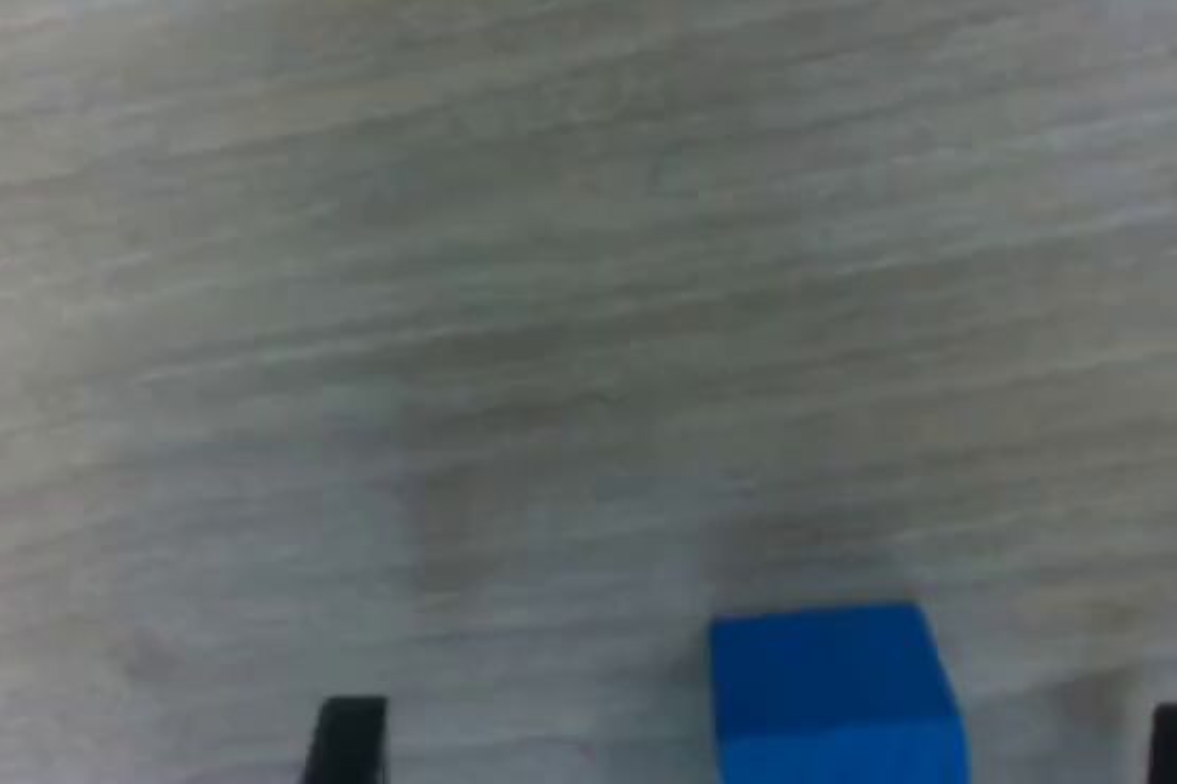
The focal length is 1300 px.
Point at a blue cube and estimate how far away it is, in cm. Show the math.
Location: (823, 693)
Endpoints: (714, 694), (951, 694)
Size in the image = 951 - 714 = 237 px
Physical size ≈ 2.5 cm
Depth = focal length · physical size / size in the image = 1300 · 2.5 / 237 = 13.7 cm
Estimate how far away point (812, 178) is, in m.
0.147
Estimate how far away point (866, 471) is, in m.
0.155
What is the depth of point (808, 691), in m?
0.143
